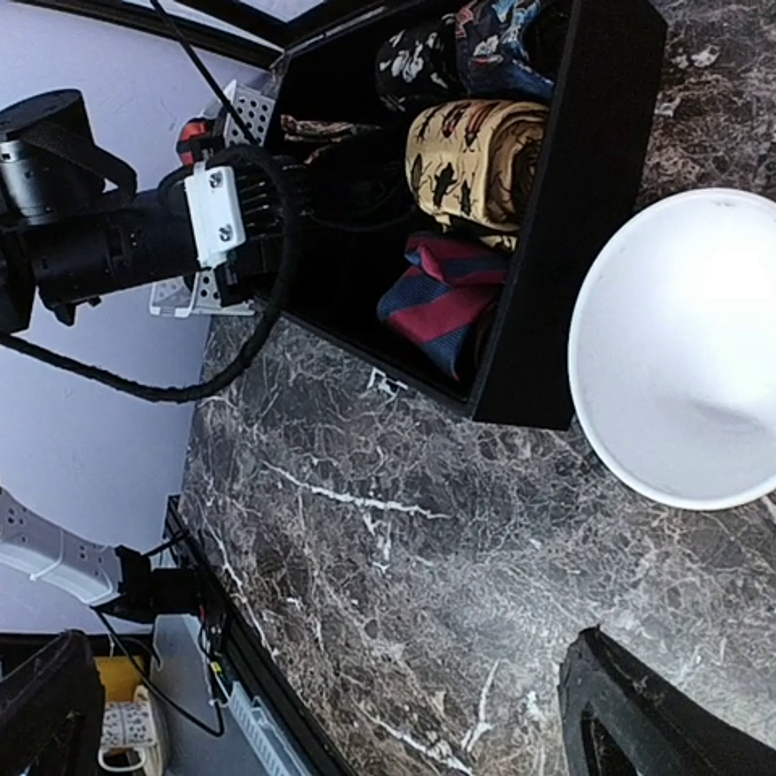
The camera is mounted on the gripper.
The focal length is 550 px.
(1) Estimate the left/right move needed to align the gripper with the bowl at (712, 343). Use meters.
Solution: Right: 0.162 m
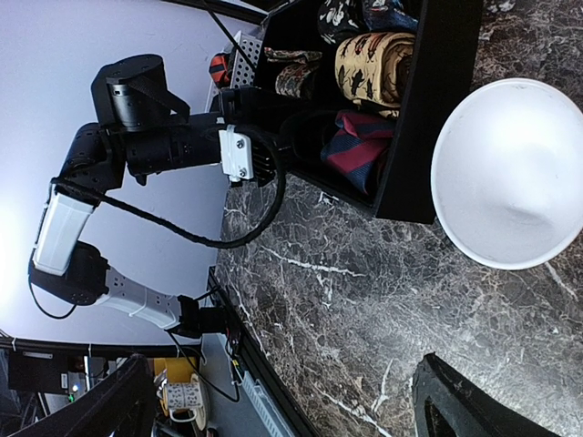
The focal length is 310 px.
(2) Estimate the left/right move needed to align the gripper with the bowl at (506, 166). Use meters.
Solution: Right: 0.159 m
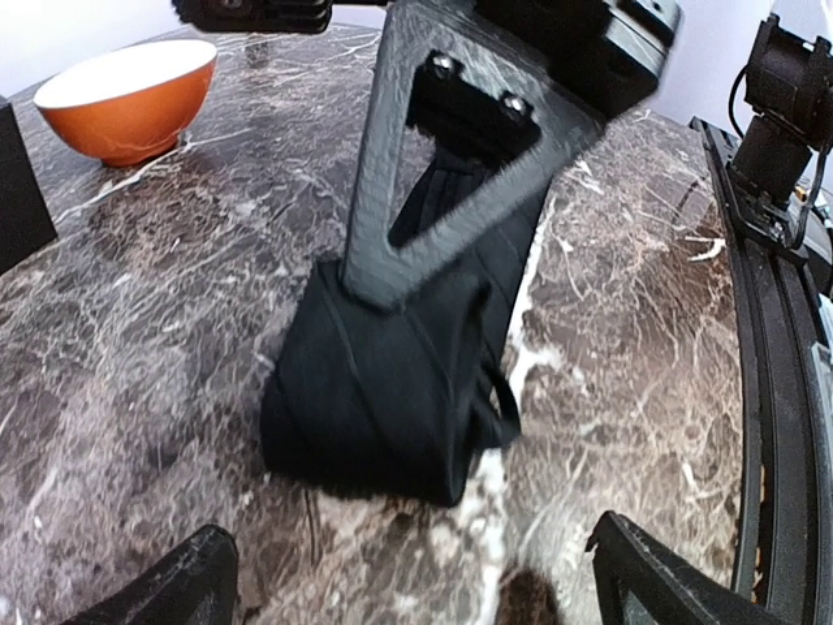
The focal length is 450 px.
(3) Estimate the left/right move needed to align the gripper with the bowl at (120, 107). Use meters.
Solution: Left: 0.149 m
